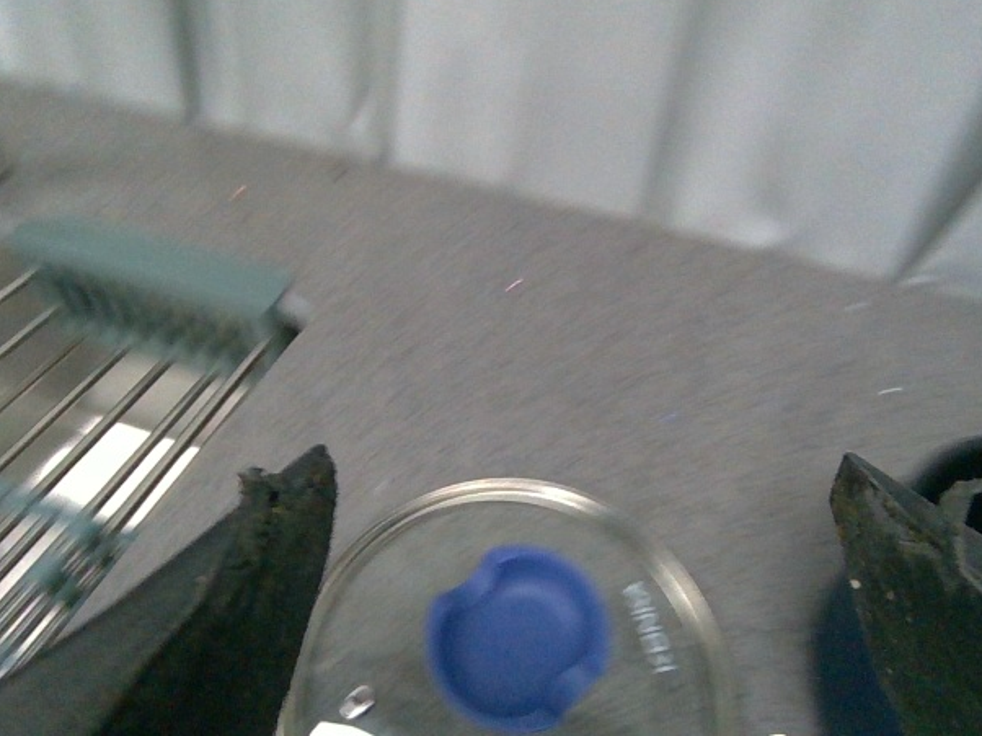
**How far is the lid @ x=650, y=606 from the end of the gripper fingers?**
19.9 centimeters

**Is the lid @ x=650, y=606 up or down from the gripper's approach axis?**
down

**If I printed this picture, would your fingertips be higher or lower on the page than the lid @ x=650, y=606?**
higher

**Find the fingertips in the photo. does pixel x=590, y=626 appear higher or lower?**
lower

